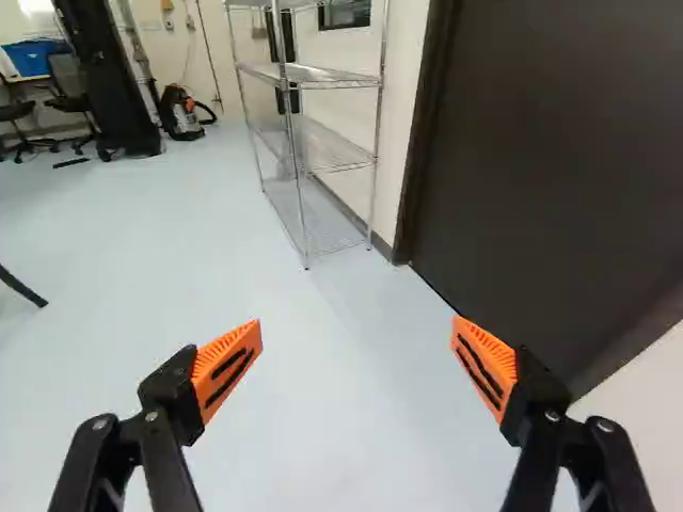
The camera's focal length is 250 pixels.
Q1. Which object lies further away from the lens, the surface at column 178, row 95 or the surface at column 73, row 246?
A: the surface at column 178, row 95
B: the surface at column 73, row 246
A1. A

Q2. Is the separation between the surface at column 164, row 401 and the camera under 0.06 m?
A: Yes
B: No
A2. B

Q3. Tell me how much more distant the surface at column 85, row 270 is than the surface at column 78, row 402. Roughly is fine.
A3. 0.5 m

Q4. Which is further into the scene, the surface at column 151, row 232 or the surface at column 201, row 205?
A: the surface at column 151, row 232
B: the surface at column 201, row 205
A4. B

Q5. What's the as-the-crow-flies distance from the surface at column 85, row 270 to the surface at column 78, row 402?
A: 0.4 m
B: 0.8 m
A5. B

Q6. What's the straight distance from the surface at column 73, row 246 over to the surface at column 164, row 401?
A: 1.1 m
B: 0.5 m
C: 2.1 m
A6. C

